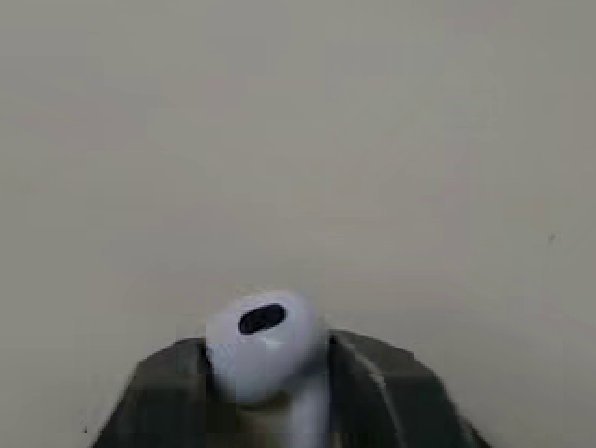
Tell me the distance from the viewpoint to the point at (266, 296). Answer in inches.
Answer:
3.9
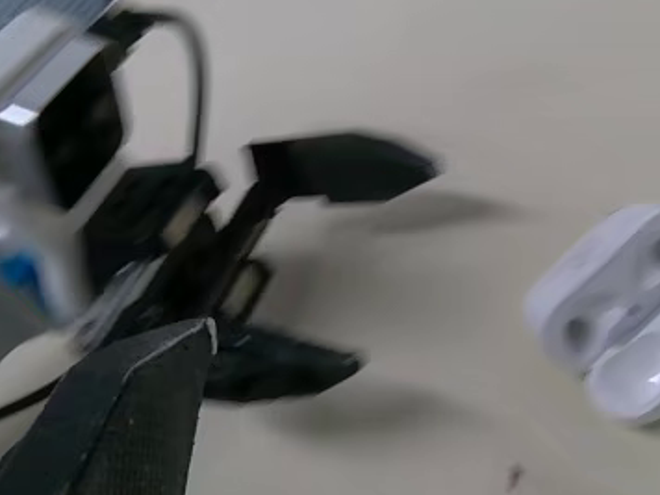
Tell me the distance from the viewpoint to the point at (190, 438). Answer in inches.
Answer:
3.7
